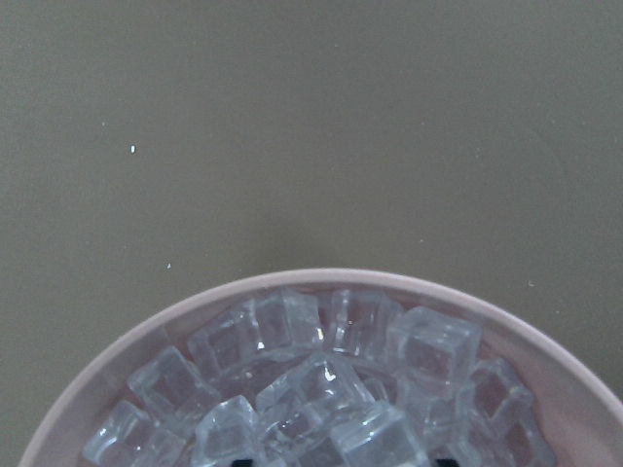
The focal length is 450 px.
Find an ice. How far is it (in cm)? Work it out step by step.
Position in the image: (169, 386)
Endpoints: (147, 365), (200, 418)
Size in the image = √((200 - 147)² + (418 - 365)²) = 75 px
Actual size ≈ 2.8 cm
Distance from the camera = focal length · actual size / size in the image = 450 · 2.8 / 75 = 16.8 cm
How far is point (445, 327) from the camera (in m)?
0.147
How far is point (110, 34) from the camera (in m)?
0.225
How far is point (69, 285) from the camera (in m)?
0.229
